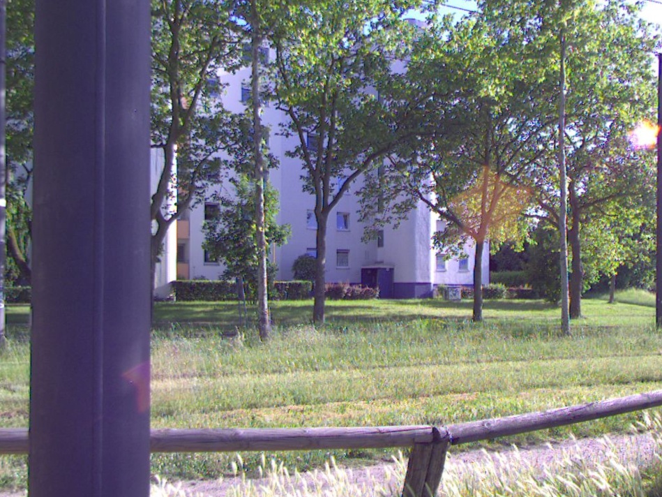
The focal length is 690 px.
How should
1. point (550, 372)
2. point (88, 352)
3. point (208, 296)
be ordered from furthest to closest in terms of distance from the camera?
point (208, 296) > point (88, 352) > point (550, 372)

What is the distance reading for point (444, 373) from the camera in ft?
31.5

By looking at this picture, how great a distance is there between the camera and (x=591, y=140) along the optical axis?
29.5 metres

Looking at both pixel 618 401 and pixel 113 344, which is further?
pixel 113 344

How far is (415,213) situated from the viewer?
51760mm

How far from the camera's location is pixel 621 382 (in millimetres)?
9267

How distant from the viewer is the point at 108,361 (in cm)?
1076

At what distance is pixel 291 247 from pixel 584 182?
76.1 ft

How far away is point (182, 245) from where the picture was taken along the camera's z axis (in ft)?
155

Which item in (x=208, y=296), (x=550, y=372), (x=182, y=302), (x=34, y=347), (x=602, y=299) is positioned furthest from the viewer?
(x=602, y=299)

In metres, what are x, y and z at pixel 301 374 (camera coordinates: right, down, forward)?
(-0.41, 1.68, 9.47)

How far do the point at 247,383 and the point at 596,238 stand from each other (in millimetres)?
36318

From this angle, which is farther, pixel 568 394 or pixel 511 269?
pixel 511 269

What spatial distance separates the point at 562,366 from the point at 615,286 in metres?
57.5

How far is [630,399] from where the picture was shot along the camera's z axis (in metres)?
7.60

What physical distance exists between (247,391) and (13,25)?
6.79m

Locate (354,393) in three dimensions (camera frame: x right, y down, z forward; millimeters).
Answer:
(296, 1752, 8558)

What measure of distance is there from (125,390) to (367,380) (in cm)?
315

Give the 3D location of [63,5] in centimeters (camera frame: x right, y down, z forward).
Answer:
(-70, -61, 186)

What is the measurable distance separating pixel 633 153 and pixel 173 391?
97.6ft

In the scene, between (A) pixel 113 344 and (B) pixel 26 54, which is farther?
(A) pixel 113 344

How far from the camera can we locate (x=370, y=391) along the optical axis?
856 cm

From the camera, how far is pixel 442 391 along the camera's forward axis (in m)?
8.38
